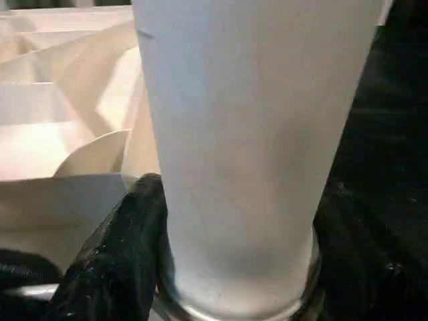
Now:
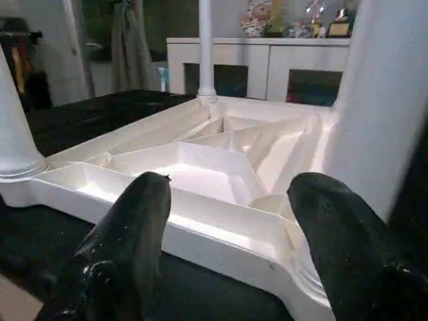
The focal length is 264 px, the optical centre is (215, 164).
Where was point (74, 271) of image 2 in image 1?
on the gripper
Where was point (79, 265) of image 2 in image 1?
on the gripper
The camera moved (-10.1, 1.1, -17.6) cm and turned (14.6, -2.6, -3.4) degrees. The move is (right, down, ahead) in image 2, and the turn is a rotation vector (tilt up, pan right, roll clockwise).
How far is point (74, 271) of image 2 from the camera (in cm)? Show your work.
In image 1: it moves with the camera, so can't triangulate
Depth: about 5.7 cm
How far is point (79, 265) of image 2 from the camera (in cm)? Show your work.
In image 1: it moves with the camera, so can't triangulate
Depth: about 5.8 cm
